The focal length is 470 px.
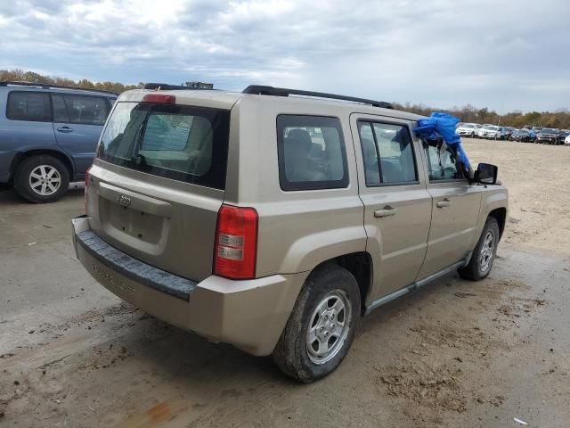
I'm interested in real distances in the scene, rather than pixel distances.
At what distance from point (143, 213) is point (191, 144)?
1.76 feet

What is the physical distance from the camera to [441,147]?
419 centimetres

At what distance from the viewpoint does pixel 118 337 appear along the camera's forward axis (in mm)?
3586

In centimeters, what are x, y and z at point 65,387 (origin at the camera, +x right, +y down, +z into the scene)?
(-136, 107, 292)

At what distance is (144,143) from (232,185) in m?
0.92

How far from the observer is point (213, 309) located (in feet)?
8.23

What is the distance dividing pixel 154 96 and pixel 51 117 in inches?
223

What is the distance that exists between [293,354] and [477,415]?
119cm

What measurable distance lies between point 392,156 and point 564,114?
3336 inches

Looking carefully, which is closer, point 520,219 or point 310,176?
point 310,176

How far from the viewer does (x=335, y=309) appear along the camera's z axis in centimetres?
324

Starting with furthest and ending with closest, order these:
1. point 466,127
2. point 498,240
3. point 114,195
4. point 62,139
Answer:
point 466,127 → point 62,139 → point 498,240 → point 114,195

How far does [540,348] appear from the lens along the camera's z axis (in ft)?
12.6

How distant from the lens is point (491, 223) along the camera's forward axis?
5320mm

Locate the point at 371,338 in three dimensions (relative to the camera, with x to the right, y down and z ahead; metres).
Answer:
(0.71, 1.01, 3.86)

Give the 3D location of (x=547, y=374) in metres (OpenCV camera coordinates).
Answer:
(1.91, 1.16, 3.44)

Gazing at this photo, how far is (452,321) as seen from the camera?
14.0ft

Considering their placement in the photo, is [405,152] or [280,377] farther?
[405,152]

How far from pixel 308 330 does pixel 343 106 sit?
4.94ft

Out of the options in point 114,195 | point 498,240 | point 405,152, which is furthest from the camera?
point 498,240

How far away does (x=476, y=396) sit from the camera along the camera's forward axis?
3102 millimetres

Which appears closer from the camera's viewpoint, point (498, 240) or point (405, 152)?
point (405, 152)

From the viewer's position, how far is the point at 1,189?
320 inches
